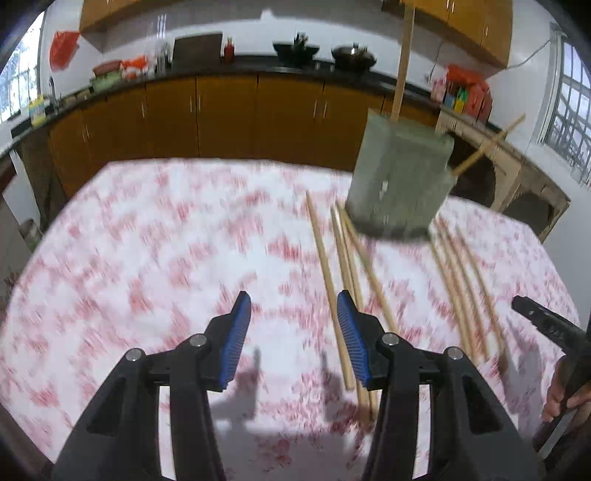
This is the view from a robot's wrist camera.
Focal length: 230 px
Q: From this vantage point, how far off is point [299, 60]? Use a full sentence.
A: The image puts point [299, 60] at a depth of 110.7 centimeters.
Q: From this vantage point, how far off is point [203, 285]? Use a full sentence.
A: The image puts point [203, 285] at a depth of 20.7 centimeters.
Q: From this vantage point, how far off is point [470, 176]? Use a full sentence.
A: The image puts point [470, 176] at a depth of 106.9 centimeters.
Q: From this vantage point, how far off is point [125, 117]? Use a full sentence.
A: The image puts point [125, 117] at a depth of 107.4 centimeters.
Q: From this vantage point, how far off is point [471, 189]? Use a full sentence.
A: The image puts point [471, 189] at a depth of 100.2 centimeters.
